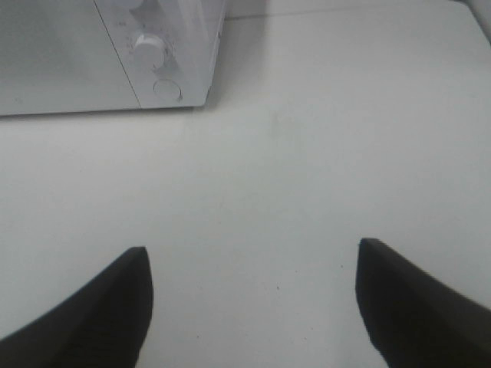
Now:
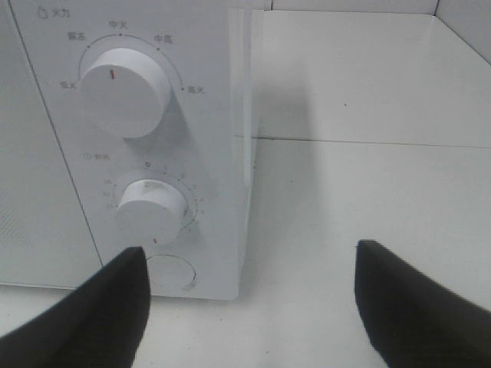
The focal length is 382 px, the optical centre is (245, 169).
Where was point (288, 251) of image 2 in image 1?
[240, 83]
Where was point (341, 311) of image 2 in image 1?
[264, 108]
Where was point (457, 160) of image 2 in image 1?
[369, 19]
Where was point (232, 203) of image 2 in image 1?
[188, 43]
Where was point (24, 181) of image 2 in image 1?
[88, 43]
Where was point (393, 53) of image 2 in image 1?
out of view
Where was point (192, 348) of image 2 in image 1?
[184, 127]
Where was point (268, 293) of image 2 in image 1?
[225, 103]
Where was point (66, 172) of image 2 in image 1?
[107, 35]
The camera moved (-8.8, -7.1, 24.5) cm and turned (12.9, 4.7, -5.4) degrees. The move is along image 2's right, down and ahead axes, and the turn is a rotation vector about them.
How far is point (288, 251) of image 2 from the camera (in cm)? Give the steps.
In image 1: (240, 83)
Lens distortion: small
Corrected for the turn = (240, 83) rotated by (-12.9, -4.7, 5.4) degrees = (213, 169)
Disparity in y = 169 - 251 = -82 px
Pixels from centre = 169 - 169 = 0 px
Depth = (focal length * move down - pixels from centre * move ahead) / disparity = (382 * (-7.1) - 0 * 24.5) / (-82) = (-2712.2 - 0) / (-82) = -2712.2 / (-82) = 33.1 cm
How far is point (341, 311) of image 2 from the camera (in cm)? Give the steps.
In image 1: (264, 108)
Lens distortion: small
Corrected for the turn = (264, 108) rotated by (-12.9, -4.7, 5.4) degrees = (234, 195)
Disparity in y = 195 - 311 = -116 px
Pixels from centre = 195 - 169 = 26 px
Depth = (focal length * move down - pixels from centre * move ahead) / disparity = (382 * (-7.1) - 26 * 24.5) / (-116) = (-2712.2 - 637) / (-116) = -3349.2 / (-116) = 28.9 cm
